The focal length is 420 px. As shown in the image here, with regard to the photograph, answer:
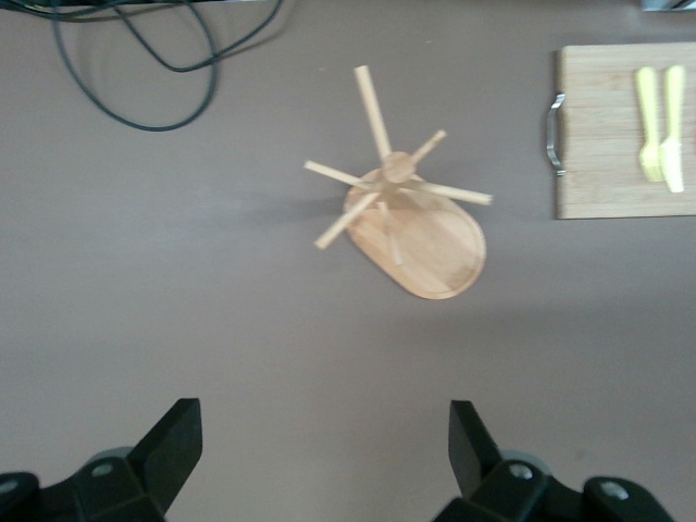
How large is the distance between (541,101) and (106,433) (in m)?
0.804

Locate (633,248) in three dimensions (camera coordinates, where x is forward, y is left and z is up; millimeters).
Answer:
(618, -417, 25)

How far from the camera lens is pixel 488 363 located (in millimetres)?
627

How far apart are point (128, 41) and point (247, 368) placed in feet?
1.620

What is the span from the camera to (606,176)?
59.5cm

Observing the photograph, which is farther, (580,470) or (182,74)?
(580,470)

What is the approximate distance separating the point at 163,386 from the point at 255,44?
0.513 metres

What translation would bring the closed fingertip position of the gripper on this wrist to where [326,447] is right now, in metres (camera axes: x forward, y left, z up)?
(0.467, 0.027, -0.211)

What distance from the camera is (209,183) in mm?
604

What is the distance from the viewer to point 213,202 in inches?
23.84

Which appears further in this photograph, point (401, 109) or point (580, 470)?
point (580, 470)

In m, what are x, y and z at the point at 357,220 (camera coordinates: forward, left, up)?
(0.599, -0.008, 0.064)

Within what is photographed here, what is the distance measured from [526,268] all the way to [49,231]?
69.6 centimetres

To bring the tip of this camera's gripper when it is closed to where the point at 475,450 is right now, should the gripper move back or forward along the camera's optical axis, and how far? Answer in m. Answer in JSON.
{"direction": "back", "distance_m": 0.048}

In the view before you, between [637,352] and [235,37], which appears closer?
[235,37]

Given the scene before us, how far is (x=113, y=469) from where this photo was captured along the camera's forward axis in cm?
10.7

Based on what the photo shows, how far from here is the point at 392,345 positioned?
24.52 inches

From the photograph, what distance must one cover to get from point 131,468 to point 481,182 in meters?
0.582

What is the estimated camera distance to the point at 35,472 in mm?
623

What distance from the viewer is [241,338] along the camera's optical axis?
61.9 cm

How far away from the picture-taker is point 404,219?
0.601 m

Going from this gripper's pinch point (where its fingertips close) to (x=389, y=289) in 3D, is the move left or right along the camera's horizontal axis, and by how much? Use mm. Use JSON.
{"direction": "right", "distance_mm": 66}

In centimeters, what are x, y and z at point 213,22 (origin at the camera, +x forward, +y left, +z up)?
(58.7, 19.4, 34.2)

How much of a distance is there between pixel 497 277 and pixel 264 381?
0.375 m

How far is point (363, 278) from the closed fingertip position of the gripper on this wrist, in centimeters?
45.4
